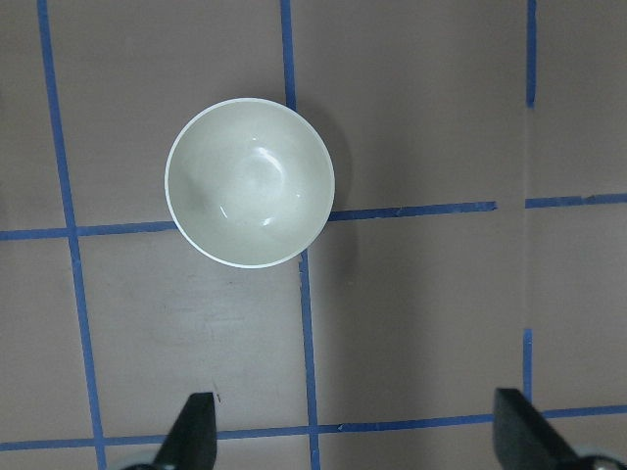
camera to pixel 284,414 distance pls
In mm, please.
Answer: 507
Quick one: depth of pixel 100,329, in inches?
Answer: 19.4
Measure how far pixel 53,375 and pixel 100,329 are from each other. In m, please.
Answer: 0.076
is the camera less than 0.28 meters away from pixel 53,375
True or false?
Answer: False.
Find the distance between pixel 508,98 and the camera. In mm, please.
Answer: 461
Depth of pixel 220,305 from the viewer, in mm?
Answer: 491
